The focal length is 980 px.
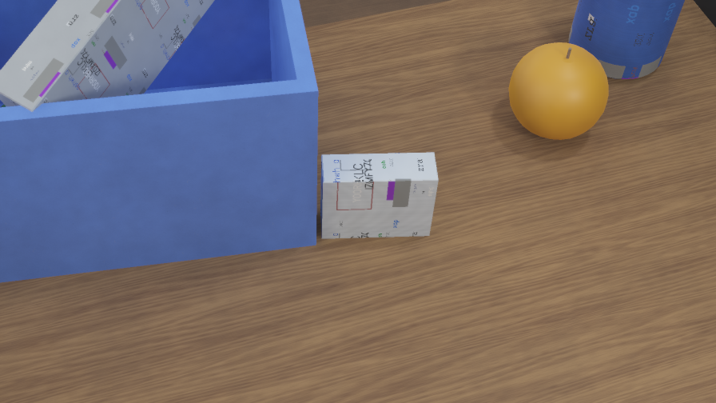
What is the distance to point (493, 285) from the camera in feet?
2.471

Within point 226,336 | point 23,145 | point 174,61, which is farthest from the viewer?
point 174,61

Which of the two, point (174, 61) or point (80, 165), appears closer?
point (80, 165)

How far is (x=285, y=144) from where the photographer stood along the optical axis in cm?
67.2

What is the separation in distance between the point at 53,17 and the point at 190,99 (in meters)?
0.108

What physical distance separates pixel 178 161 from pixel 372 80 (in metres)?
0.273

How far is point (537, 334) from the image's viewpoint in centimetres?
72.7

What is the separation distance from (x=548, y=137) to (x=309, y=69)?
0.869 feet

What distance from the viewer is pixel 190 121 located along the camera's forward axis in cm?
63.9

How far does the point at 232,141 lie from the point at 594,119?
0.323 m

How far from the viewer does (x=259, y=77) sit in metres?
0.877

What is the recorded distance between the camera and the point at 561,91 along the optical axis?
794mm

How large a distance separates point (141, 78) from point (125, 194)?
0.087 metres

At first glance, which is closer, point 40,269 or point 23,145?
point 23,145

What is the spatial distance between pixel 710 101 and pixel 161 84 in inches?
19.52

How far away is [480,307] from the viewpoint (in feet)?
2.427

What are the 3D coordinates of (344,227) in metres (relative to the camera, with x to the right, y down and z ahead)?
(-0.010, 0.020, 0.763)

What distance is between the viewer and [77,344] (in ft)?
2.316

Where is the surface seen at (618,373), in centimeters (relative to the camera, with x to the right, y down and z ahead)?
(18.9, 12.5, 70.9)

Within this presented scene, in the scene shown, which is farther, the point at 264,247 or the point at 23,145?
the point at 264,247

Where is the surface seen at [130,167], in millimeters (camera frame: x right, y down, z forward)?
(-154, -23, 663)

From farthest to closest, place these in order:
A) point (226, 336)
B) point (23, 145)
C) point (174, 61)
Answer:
point (174, 61) → point (226, 336) → point (23, 145)

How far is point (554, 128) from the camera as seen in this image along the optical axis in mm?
811
